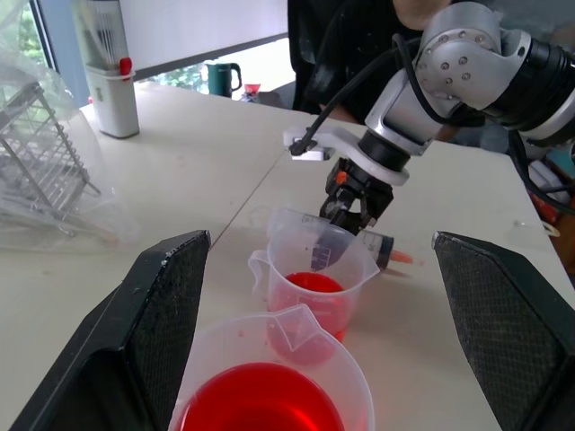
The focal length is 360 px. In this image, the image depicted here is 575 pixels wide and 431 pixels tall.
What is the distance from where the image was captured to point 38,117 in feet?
0.976

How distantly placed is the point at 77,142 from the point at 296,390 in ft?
1.007

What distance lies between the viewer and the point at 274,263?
273 mm

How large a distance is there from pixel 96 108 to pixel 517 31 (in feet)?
1.725

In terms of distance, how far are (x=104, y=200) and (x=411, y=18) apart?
812mm

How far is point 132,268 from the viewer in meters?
0.071

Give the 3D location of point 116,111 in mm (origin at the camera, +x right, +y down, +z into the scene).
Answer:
(-251, -157, 521)

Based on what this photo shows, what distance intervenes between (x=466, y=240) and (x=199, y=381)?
0.529ft

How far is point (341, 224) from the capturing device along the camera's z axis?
1.073 feet

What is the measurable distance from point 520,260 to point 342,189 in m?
0.246

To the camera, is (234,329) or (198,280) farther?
(234,329)

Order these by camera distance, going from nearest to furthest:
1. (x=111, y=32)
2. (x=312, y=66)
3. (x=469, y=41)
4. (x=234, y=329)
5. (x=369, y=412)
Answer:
(x=369, y=412) < (x=234, y=329) < (x=469, y=41) < (x=111, y=32) < (x=312, y=66)

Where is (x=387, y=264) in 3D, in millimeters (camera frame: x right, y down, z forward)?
(102, 47, 360)

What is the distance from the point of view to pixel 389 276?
36.0 cm

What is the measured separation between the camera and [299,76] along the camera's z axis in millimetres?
1197

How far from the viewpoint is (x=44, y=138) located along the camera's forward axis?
0.308 m

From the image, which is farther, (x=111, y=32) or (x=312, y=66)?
(x=312, y=66)

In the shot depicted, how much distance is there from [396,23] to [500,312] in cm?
95.3

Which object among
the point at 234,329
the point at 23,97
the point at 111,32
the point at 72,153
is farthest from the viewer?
the point at 111,32

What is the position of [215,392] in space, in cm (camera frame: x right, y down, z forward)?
(-3.9, 9.7, 19.6)

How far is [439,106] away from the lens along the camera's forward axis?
0.271 m

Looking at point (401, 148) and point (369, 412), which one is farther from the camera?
point (401, 148)

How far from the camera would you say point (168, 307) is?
71mm
